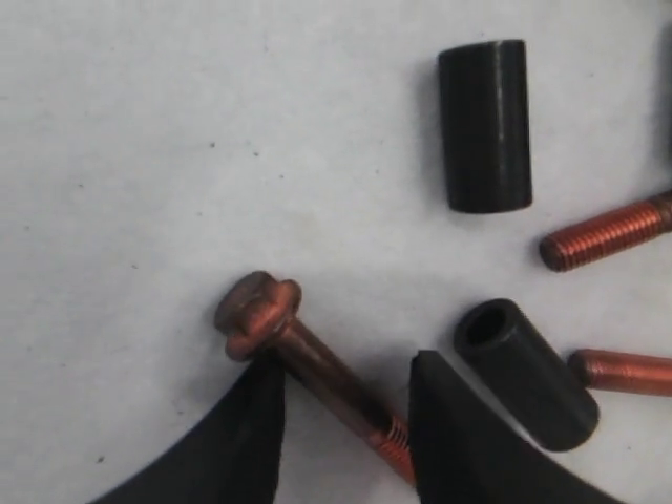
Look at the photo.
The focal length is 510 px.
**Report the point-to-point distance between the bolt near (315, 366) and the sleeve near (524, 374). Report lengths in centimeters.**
Approx. 4.7 centimeters.

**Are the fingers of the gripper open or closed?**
Open

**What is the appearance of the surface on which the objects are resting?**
Pale grey with small dark specks

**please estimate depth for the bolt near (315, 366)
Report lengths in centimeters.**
Approx. 11.1 centimeters.

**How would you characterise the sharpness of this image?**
Somewhat soft and slightly blurred

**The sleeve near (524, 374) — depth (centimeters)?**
Approx. 11.5 centimeters.

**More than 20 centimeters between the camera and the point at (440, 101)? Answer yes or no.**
No.

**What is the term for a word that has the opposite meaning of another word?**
An antonym

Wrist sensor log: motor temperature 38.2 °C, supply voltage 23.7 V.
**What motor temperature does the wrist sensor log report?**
The reported motor temperature is 38.2 °C.

